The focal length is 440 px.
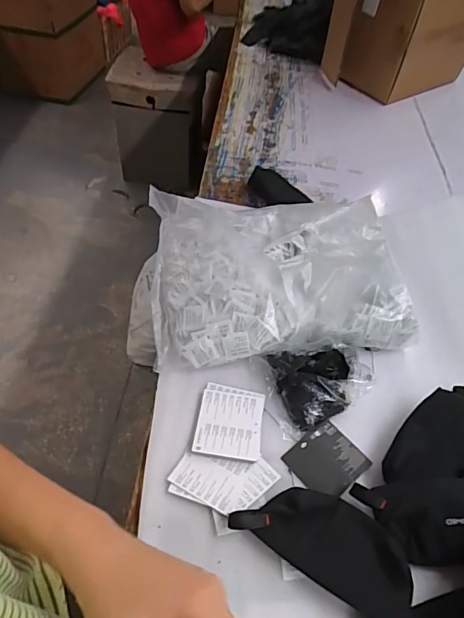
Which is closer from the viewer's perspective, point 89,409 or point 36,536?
point 36,536

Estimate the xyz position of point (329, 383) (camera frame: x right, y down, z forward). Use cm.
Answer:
(14.5, 11.1, 65.3)

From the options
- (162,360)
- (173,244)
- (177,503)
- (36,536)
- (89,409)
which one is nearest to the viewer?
(36,536)

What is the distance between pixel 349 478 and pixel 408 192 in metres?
0.805

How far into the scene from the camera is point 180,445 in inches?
24.02

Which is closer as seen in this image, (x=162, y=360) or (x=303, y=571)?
(x=303, y=571)

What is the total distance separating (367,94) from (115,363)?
1.318 metres

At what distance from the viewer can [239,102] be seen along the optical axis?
4.468ft

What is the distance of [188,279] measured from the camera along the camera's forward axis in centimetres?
74.7

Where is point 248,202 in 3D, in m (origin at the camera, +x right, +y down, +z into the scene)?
(0.038, -0.241, 1.014)

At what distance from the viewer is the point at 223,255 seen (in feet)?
2.491

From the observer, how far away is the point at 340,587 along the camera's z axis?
49.3cm

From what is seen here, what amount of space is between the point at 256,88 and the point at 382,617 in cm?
153.1

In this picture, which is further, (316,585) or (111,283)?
(111,283)

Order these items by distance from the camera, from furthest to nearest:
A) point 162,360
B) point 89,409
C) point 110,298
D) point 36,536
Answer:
point 110,298 → point 89,409 → point 162,360 → point 36,536

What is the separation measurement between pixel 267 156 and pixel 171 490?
0.902 m

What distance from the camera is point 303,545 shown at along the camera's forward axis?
1.701 feet

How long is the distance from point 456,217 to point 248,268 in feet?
1.524

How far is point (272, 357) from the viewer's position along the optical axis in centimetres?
69.1

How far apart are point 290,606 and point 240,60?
1684 mm

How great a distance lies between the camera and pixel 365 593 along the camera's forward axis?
1.594 feet

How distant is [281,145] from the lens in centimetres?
123.4

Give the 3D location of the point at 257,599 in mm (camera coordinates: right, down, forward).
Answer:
(29, 337, 501)
